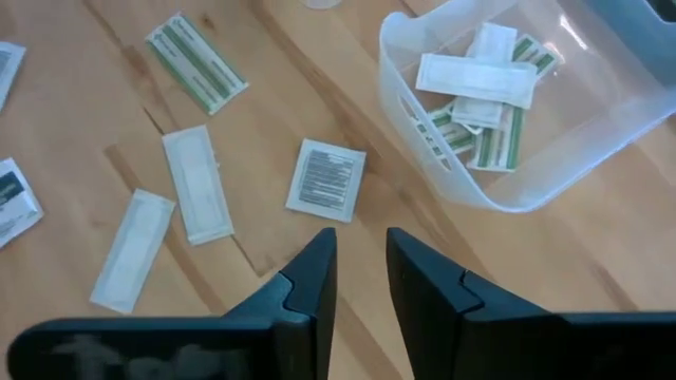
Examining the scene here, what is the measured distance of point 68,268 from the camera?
256 millimetres

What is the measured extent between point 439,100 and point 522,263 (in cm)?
14.2

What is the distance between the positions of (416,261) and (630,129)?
0.301 metres

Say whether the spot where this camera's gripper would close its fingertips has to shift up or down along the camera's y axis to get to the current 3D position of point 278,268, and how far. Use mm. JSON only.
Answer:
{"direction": "down", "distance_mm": 43}

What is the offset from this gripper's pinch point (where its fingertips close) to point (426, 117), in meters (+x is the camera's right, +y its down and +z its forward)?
(0.040, -0.058, 0.084)

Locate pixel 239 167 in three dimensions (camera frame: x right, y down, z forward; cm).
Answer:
(-7.6, -1.6, 26.8)

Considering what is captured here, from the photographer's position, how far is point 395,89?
0.215 meters

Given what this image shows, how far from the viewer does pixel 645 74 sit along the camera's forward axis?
28.1 centimetres

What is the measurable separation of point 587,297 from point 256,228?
0.849 ft

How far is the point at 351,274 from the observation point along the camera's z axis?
259 millimetres

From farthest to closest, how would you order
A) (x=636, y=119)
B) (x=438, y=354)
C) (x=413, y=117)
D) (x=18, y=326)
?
(x=636, y=119)
(x=18, y=326)
(x=413, y=117)
(x=438, y=354)

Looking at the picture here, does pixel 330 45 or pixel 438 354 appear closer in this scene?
pixel 438 354

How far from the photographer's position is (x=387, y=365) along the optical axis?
25.0 centimetres

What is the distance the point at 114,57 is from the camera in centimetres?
27.9

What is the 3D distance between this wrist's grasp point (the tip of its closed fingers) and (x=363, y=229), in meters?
0.155

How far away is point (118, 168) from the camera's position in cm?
26.7

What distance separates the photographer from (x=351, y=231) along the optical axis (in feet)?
0.863

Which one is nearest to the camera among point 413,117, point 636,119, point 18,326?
point 413,117

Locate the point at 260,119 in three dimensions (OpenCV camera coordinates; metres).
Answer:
(-0.061, -0.054, 0.274)

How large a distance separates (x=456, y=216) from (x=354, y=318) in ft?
0.360

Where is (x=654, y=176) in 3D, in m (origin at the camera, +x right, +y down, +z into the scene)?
(0.256, -0.009, 0.273)

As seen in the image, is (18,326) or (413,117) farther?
(18,326)

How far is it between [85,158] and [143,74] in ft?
0.266

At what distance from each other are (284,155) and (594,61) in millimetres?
269

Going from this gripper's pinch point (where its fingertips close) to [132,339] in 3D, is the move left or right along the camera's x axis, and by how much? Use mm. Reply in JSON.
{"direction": "left", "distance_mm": 30}

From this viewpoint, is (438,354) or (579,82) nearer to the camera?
(438,354)

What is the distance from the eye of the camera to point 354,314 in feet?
0.836
